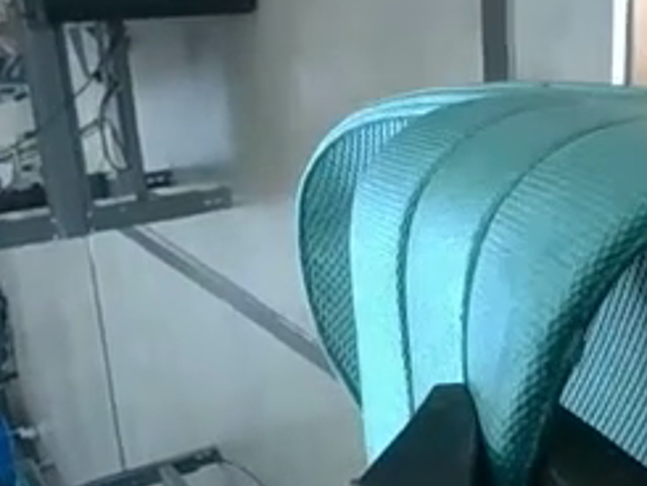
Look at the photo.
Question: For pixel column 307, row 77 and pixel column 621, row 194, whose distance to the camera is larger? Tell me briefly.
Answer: That's pixel column 307, row 77.

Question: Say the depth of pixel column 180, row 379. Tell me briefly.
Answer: The camera is 11.5 ft from pixel column 180, row 379.

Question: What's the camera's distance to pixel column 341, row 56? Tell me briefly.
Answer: It's 6.8 ft away.

